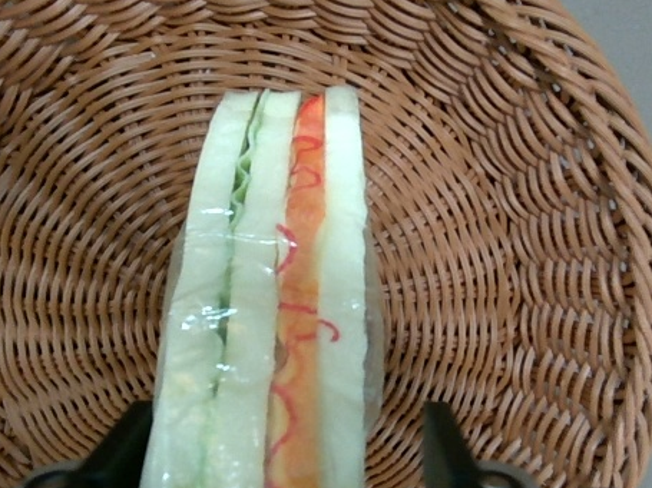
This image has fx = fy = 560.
**Estimate, in the real 3D scene, the distance from the spot at pixel (90,7) to the spot at pixel (347,76). Roughly is fine. Answer in a sentence.**
It comes to 9 cm.

**What is the direct line distance between the spot at pixel (477,183) and the spot at pixel (479,349)? Roughly is fine. Tell me briefly.**
7 cm or so.

**depth of the spot at pixel (477,183)
Roughly is fine. Tell me briefly.**
Maybe 21 cm.

